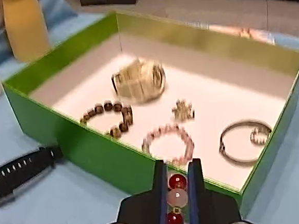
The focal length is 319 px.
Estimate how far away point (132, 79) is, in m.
0.420
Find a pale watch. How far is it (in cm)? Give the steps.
Pixel: (139, 79)
Endpoints: (114, 90), (164, 71)
Size in the image = √((164 - 114)² + (90 - 71)²) = 53 px
True size ≈ 6.6 cm
Depth = focal length × true size / size in the image = 319 × 6.6 / 53 = 39.7 cm
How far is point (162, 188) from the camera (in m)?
0.102
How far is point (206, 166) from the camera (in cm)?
30.3
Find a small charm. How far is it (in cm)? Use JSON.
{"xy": [183, 110], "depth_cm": 35.9}
